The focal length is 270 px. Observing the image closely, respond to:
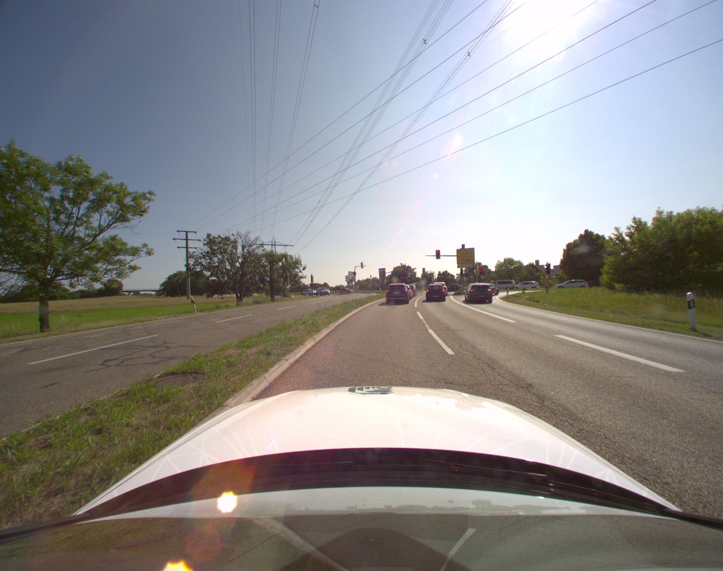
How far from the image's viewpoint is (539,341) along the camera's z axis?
6910 mm

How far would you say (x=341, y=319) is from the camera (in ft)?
37.2

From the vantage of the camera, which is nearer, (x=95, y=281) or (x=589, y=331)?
(x=589, y=331)

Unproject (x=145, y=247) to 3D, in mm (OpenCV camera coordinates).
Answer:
(-11057, -1810, 13506)

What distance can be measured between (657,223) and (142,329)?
34196 mm

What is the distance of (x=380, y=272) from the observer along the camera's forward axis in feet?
230

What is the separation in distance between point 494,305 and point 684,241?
16.7m

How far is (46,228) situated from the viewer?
9863 millimetres

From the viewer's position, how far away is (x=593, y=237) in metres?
47.5

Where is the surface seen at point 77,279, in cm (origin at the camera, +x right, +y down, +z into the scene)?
(-1310, -21, 1226)

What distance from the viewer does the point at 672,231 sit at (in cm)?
2112

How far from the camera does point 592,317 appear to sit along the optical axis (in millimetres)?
11137

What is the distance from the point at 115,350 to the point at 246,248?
1771cm

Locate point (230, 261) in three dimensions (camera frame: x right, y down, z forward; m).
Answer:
(-12.17, -1.99, 24.17)

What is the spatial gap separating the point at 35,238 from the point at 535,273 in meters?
93.7

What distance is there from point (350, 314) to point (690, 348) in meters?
11.0

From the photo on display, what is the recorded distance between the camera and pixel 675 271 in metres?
23.0

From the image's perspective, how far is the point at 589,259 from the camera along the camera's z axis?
46.6 m

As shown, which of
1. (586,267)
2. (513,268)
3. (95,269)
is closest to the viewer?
(95,269)

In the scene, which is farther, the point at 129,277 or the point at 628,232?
the point at 628,232

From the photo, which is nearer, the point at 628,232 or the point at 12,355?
the point at 12,355

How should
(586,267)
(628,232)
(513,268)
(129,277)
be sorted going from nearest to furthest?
(129,277) → (628,232) → (586,267) → (513,268)

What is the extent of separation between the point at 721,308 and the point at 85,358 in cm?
2135
